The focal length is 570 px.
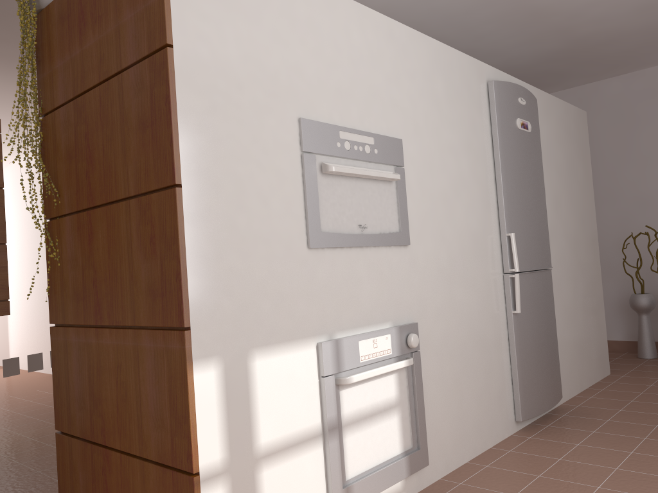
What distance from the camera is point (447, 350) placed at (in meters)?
2.59

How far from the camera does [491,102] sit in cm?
309

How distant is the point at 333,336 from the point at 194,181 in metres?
0.75

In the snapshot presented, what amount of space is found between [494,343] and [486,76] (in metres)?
1.44

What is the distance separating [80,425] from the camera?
2.01 m

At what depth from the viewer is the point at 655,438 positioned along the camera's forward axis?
2771 mm

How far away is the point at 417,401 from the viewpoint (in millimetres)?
2335

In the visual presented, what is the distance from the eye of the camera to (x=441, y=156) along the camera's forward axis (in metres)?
2.69

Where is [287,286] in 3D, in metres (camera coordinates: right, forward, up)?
(-0.14, 1.88, -0.13)

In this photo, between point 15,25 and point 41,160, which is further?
point 15,25

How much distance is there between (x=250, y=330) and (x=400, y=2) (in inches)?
97.8

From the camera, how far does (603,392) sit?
3.74 meters

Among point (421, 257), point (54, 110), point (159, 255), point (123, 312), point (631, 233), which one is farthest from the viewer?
point (631, 233)

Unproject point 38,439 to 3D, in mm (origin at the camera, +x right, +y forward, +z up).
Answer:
(-1831, 3588, -1216)

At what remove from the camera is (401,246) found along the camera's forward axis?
238 cm

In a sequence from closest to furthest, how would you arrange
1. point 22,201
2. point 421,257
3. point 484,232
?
point 421,257 → point 484,232 → point 22,201

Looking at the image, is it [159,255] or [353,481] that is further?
[353,481]

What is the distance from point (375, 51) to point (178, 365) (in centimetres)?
150

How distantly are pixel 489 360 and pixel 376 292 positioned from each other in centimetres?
99

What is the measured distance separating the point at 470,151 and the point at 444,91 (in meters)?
0.34

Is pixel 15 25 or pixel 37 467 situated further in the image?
pixel 15 25

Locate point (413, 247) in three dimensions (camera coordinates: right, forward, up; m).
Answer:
(0.36, 2.45, 0.00)

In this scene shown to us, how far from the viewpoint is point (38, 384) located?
18.7 feet
